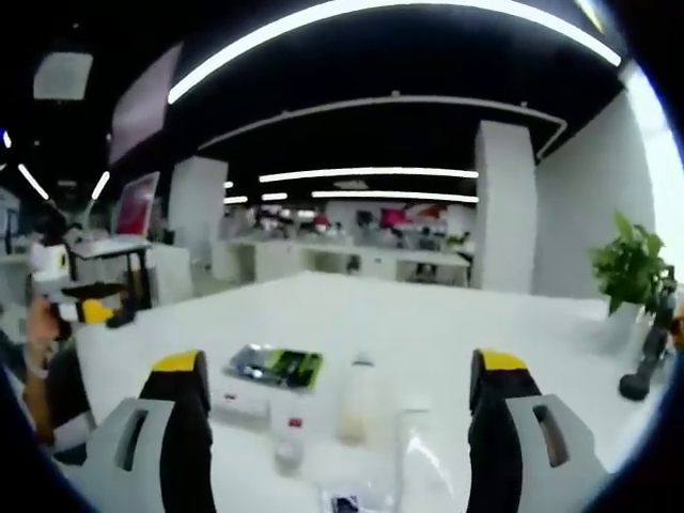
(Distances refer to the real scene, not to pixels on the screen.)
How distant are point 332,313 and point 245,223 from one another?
4564 mm

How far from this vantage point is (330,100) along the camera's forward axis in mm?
2492

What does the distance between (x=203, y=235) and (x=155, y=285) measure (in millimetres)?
2934

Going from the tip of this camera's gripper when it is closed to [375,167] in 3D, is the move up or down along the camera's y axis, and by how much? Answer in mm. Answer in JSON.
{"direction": "up", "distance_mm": 1857}

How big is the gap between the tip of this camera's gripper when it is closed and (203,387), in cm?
8.9

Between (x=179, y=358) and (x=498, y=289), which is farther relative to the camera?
(x=498, y=289)

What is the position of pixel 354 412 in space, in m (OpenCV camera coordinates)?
(0.017, 0.189, 0.227)

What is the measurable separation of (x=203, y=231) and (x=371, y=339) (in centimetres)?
465.7

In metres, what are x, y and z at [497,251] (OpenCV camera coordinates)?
(1.827, -0.040, 2.185)

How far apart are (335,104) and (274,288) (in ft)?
8.712

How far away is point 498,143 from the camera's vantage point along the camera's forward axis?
6.673 ft

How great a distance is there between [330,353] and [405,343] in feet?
0.555

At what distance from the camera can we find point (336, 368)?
0.362 m

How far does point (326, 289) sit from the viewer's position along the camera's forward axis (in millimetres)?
904

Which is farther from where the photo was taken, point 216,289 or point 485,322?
point 216,289

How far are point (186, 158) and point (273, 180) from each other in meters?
2.112

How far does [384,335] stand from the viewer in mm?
505

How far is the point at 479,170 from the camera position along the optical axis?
2528mm

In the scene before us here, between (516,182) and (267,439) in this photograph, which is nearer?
(267,439)

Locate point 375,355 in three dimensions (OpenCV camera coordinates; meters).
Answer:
(0.069, 0.196, 0.411)

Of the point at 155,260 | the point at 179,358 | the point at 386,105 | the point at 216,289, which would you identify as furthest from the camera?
the point at 216,289

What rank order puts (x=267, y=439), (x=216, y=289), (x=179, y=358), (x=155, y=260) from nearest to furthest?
(x=179, y=358) < (x=267, y=439) < (x=155, y=260) < (x=216, y=289)

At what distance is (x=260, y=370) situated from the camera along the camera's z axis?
0.326 meters

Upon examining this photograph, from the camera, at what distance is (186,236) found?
12.560 ft

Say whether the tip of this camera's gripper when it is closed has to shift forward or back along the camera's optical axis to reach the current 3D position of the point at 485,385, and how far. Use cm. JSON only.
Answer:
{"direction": "back", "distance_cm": 6.2}

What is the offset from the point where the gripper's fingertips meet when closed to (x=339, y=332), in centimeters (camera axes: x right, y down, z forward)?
(-1.3, 12.7, 38.4)

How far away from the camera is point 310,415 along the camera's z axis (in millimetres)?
242
